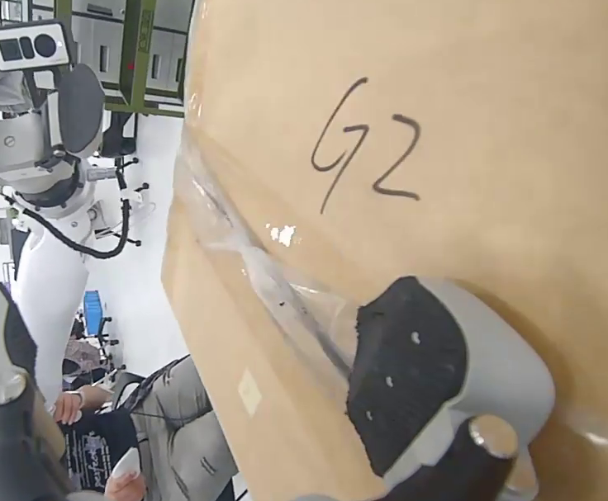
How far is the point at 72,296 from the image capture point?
1.443ft

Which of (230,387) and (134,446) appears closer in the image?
(230,387)

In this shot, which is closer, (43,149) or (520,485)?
(520,485)

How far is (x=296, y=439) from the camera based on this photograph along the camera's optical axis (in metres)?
0.167

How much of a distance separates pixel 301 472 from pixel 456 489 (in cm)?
11.9

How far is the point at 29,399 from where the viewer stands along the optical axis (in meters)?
0.069

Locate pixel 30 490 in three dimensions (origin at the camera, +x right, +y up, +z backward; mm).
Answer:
(-44, -40, -54)

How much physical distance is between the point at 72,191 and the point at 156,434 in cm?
88.9

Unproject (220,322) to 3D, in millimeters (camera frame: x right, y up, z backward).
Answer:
(-49, -43, -225)

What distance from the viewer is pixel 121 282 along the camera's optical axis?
3.700 metres

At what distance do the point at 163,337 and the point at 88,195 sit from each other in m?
2.679

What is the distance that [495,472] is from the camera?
0.226 ft

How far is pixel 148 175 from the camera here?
3.003 meters

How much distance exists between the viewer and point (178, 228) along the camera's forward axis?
0.916 ft

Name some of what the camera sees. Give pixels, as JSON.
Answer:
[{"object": "box", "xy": [486, 91]}]

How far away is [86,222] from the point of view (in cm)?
38.3

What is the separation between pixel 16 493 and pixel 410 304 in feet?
0.278

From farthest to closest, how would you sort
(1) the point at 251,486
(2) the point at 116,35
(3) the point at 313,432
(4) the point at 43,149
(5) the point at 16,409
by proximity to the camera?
(2) the point at 116,35 → (4) the point at 43,149 → (1) the point at 251,486 → (3) the point at 313,432 → (5) the point at 16,409
